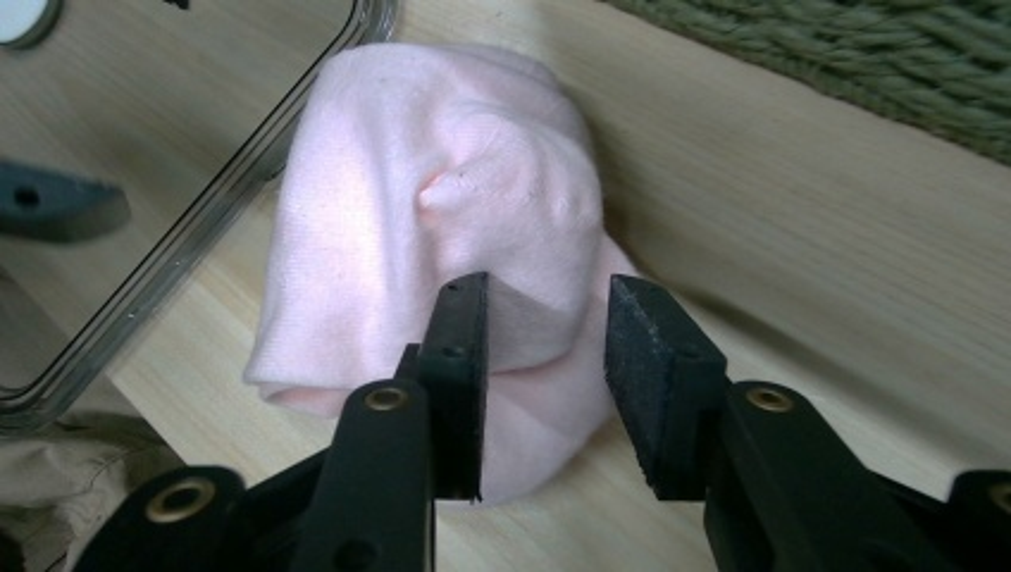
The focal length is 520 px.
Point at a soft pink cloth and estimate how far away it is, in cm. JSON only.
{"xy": [439, 189], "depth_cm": 9.6}
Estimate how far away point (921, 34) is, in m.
0.095
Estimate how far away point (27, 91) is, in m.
0.202
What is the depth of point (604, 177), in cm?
13.5
